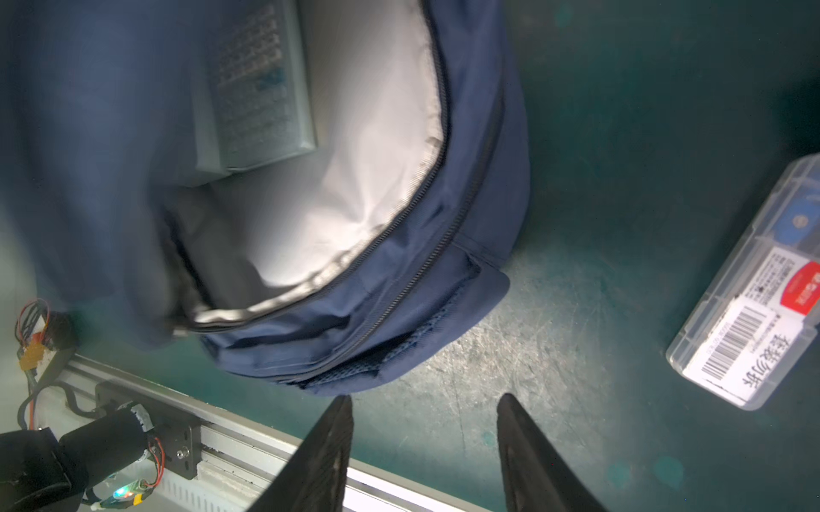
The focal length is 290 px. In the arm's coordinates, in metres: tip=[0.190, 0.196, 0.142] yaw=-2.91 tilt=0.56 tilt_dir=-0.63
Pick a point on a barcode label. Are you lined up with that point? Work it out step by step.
Barcode label: at (739, 336)
Spot straight below the gripper: (470, 332)
Offset right in the picture ≈ 0.137 m
Offset up in the picture ≈ 0.002 m
Picture right, in the arm's axes = (cos(yaw), sin(yaw)) = (cos(-2.91), sin(-2.91)) = (-0.973, -0.230)
Picture up, in the arm's axes = (-sin(yaw), cos(yaw)) = (0.230, -0.973)
Move = offset right * picture right + offset up * picture up = 0.137 * (-0.973, -0.230) + 0.002 * (0.230, -0.973) = (-0.133, -0.033) m
Target = tip + move = (0.190, 0.196) + (-0.133, -0.033) = (0.057, 0.163) m
Length of the move = sqrt((-0.133)^2 + (-0.033)^2) = 0.137 m
Lined up (within 0.02 m)? 0.137 >= 0.02, so no
